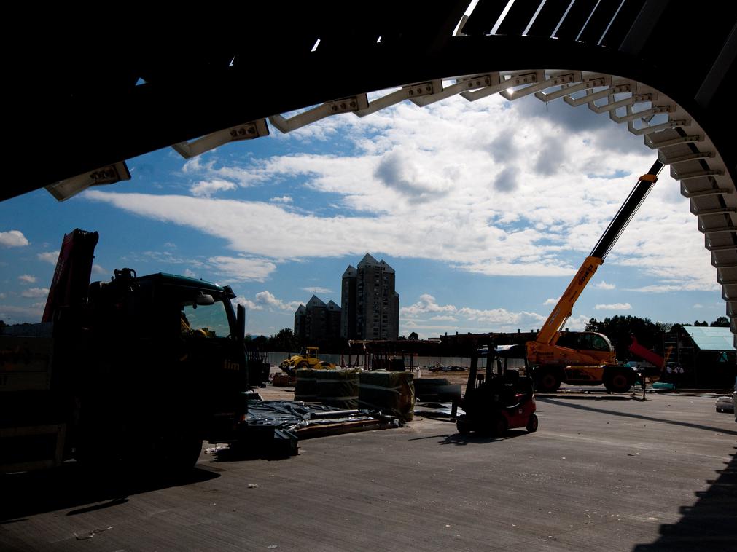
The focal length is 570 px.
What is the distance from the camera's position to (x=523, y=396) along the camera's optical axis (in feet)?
47.3

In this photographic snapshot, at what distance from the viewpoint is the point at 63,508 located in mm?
7133

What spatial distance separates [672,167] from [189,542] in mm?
17947

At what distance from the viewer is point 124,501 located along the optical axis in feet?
24.5

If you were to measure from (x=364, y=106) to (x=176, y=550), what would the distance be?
19.0 feet

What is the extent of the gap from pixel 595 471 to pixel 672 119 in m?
11.1

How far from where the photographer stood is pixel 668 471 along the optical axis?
9509 mm

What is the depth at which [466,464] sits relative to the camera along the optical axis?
10033 mm

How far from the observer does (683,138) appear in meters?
16.6

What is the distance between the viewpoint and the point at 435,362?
231ft

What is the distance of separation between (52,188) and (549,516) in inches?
276

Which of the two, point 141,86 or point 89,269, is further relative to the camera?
point 89,269

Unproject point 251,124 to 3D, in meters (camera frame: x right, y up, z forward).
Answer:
(-1.49, 1.94, 7.35)

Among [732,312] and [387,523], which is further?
[732,312]

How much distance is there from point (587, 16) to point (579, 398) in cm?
2030

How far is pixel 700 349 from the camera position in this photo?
41644 millimetres

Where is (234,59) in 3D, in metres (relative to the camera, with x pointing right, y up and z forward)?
(-1.47, 2.38, 6.31)

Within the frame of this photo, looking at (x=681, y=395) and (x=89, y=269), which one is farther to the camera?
(x=681, y=395)

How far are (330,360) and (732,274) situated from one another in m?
49.5

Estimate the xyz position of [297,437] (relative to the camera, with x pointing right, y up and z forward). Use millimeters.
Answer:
(-1503, -3451, 12256)

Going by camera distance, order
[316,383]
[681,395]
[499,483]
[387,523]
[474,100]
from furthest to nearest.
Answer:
[681,395] > [316,383] > [474,100] > [499,483] > [387,523]

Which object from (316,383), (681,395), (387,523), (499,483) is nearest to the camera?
(387,523)

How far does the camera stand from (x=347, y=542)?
222 inches
